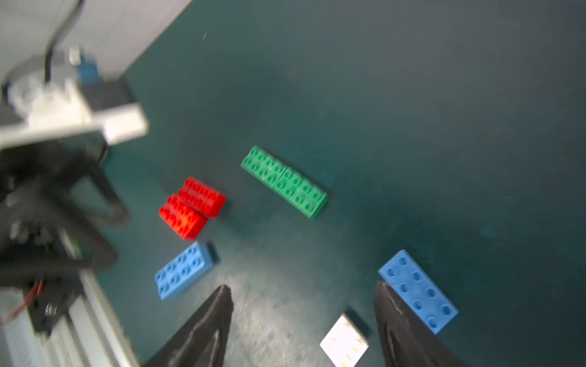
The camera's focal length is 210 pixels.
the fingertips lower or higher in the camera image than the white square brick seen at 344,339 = Higher
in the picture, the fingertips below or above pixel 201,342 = Above
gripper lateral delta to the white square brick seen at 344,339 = 4.7 centimeters to the right
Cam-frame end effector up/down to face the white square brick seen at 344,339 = Down
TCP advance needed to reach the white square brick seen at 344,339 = 5.2 centimeters
